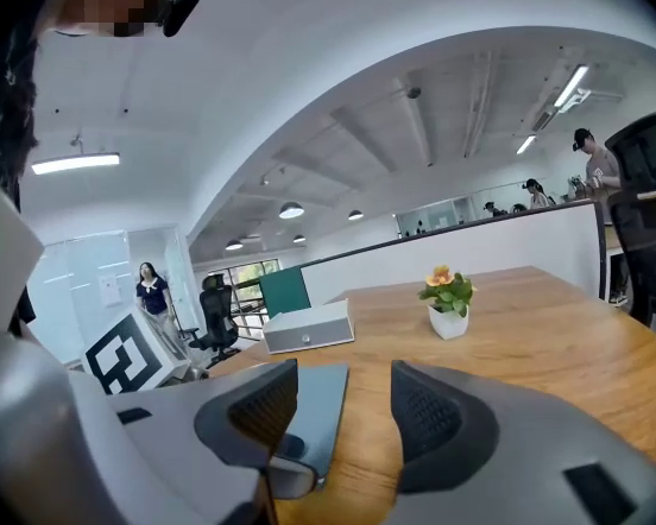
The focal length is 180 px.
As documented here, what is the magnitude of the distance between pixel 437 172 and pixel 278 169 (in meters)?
4.383

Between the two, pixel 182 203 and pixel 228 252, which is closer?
pixel 182 203

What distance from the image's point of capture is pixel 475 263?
70.4 centimetres

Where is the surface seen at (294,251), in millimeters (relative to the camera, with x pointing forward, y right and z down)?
(6054, -1147, -384)

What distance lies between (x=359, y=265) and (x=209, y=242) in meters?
5.043

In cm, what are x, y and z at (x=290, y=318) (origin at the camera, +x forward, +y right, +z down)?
(51.7, -11.3, 16.8)

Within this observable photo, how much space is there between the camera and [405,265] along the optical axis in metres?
0.906

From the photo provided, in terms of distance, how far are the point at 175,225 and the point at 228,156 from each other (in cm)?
203.6

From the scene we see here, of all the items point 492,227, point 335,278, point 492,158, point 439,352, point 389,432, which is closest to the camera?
point 389,432

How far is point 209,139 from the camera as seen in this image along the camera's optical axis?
6.996 feet

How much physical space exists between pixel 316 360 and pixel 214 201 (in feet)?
8.518

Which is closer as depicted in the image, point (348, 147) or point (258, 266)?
point (348, 147)

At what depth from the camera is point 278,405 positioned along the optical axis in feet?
0.257

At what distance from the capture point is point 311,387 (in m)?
0.279

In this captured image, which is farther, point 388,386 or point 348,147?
point 348,147

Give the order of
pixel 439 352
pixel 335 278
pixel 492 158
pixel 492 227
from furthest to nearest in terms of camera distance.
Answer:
1. pixel 492 158
2. pixel 335 278
3. pixel 492 227
4. pixel 439 352

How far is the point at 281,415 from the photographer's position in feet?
0.259

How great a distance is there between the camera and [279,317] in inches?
21.44

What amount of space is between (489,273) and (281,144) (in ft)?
6.224

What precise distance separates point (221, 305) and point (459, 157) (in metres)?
6.462

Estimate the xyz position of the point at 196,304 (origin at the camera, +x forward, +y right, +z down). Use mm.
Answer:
(2931, -2469, 756)

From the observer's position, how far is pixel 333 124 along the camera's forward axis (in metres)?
2.986

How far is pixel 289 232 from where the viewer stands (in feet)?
19.780
